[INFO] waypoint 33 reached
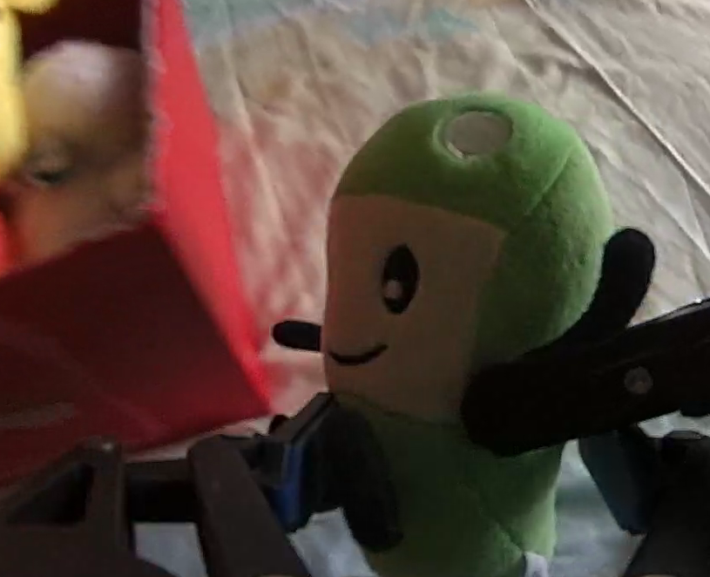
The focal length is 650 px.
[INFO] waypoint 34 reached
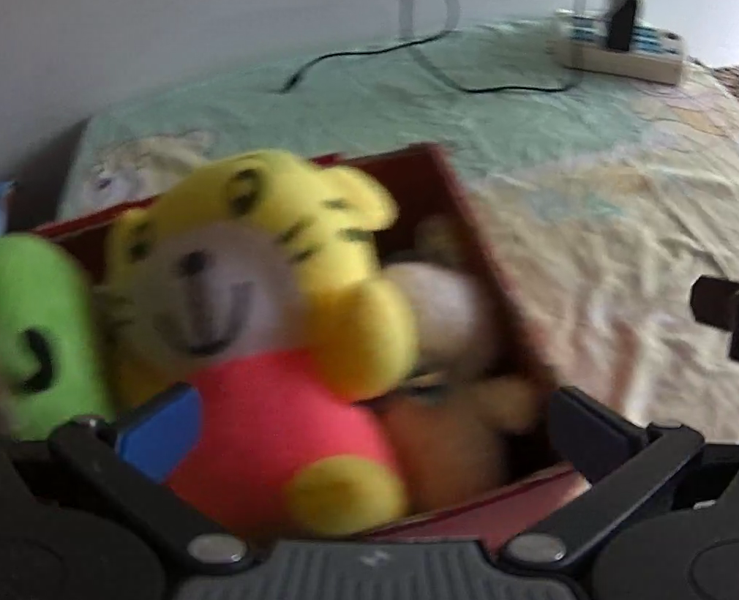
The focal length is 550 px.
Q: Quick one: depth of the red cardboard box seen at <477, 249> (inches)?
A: 9.5
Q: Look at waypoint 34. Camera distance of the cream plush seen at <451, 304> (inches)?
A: 8.7
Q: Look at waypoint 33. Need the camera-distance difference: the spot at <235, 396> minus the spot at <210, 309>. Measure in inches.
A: 2.0
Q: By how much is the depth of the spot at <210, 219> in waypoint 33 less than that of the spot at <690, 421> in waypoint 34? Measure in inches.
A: 2.0
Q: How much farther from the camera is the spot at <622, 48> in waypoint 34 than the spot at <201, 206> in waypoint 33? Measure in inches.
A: 10.8
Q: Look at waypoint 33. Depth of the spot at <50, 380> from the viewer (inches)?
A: 7.9
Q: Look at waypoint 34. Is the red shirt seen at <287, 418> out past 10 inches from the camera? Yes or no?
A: no
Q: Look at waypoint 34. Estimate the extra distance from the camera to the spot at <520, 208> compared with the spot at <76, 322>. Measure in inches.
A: 9.1
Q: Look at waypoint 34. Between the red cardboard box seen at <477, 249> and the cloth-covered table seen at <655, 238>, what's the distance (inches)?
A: 9.4
